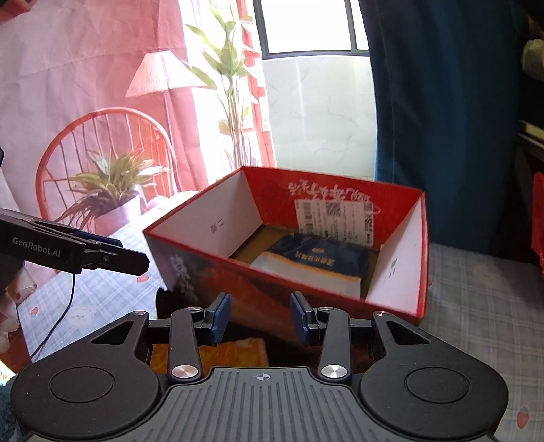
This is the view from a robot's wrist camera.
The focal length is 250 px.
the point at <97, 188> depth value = 20in.
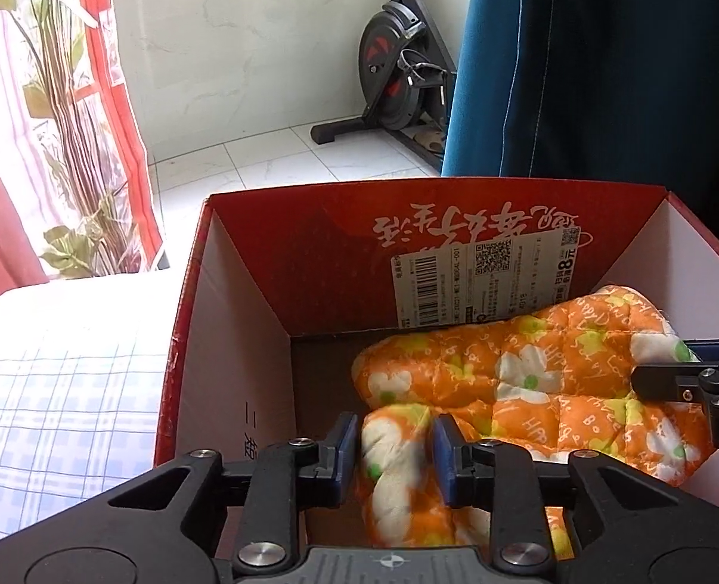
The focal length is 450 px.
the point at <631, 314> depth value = 8in.
